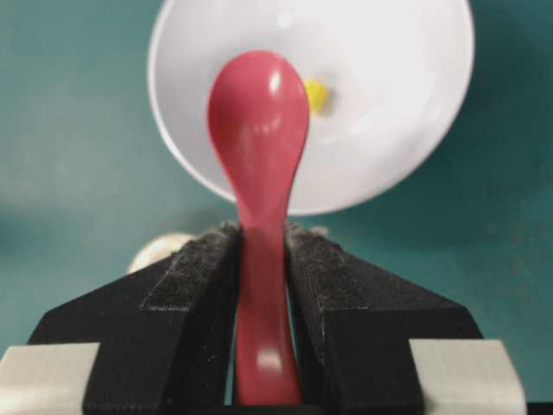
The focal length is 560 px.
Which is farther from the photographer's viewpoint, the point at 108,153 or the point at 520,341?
the point at 108,153

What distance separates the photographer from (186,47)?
311mm

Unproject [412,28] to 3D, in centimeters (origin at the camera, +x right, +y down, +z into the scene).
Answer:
(7.3, -9.9, 29.6)

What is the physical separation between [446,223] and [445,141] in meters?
0.05

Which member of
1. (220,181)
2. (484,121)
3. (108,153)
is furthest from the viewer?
(108,153)

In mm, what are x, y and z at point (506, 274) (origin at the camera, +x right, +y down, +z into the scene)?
(125, 31, 300)

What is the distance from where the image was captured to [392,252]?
0.32 meters

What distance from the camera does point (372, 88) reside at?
1.034ft

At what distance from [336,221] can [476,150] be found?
0.285ft

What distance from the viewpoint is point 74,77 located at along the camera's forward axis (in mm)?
375

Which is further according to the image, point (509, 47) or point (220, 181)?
point (509, 47)

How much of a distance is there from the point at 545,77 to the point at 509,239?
9.2cm

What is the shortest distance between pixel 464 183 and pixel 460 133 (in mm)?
29

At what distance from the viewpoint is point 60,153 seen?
0.37m

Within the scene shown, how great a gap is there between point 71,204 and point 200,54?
131mm

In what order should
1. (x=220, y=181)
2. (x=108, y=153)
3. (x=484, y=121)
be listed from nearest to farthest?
(x=220, y=181) < (x=484, y=121) < (x=108, y=153)

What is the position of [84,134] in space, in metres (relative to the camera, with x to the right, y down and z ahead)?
(-0.124, -0.054, 0.367)

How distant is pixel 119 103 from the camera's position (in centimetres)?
36.5

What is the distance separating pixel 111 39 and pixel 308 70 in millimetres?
140

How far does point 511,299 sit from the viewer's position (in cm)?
29.8

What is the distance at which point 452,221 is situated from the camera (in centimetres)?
30.9

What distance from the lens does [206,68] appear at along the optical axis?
0.32m
